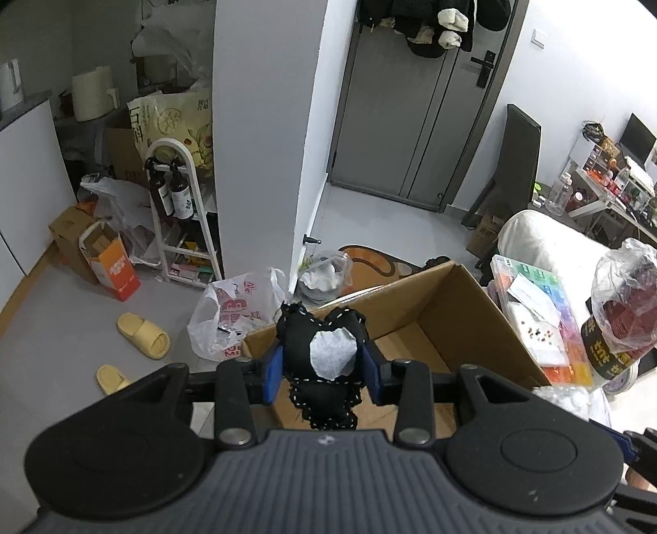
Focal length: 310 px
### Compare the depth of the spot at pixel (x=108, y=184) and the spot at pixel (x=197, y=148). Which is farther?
The spot at pixel (x=108, y=184).

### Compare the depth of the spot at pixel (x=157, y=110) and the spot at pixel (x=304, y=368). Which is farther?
The spot at pixel (x=157, y=110).

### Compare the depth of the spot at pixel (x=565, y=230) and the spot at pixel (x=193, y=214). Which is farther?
The spot at pixel (x=565, y=230).

